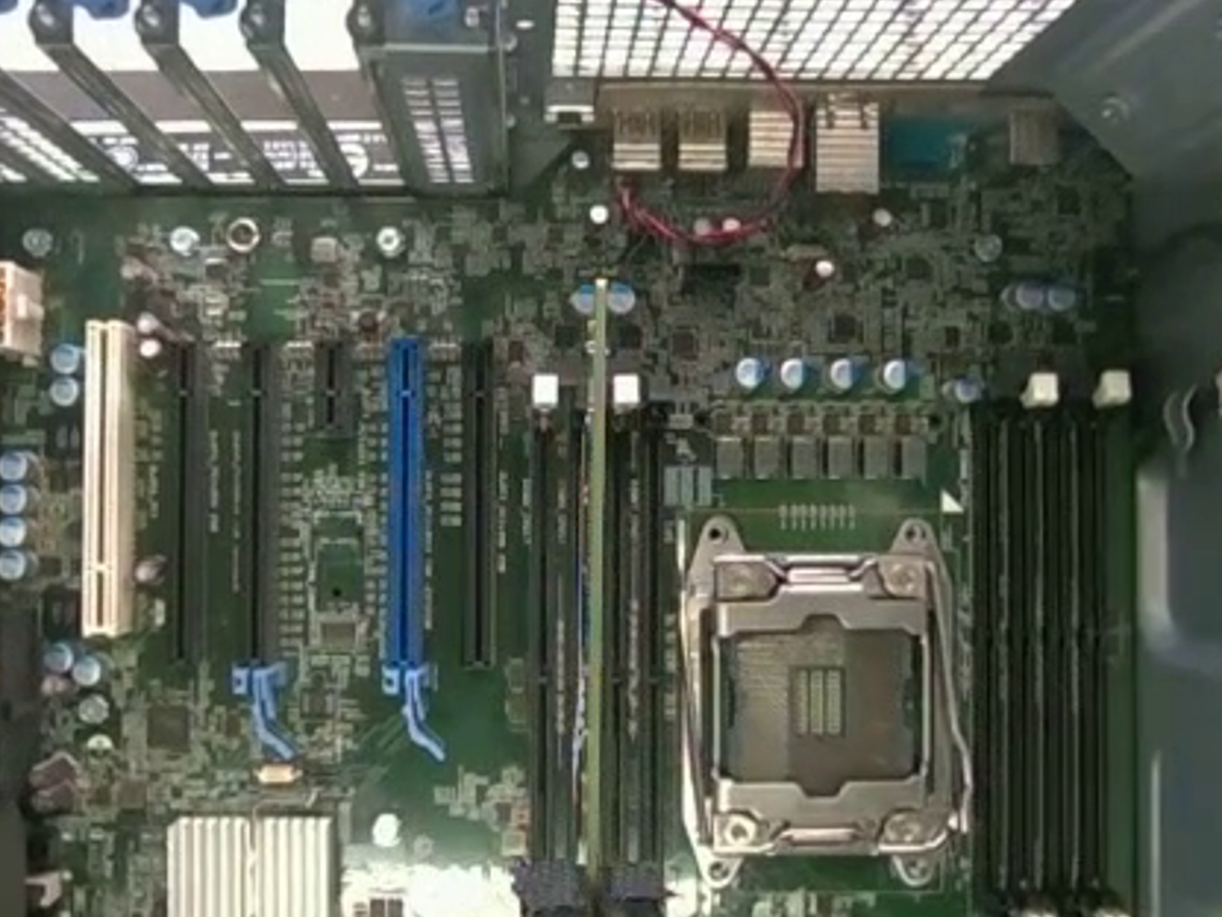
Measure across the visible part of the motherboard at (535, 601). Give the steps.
Physical size ≈ 30.8 cm
Endpoints: (43, 610), (1129, 592)
Apparent size = √((1129 − 43)² + (610 − 592)²) = 1086 px
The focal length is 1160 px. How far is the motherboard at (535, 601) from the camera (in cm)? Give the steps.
Distance from the camera = focal length × physical size / apparent size = 1160 × 30.8 / 1086 = 32.9 cm
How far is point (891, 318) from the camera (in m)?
0.332
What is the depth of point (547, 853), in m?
0.324
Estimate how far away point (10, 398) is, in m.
0.328
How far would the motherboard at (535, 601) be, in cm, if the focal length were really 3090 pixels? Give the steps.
Distance from the camera = focal length × physical size / apparent size = 3090 × 30.8 / 1086 = 87.6 cm
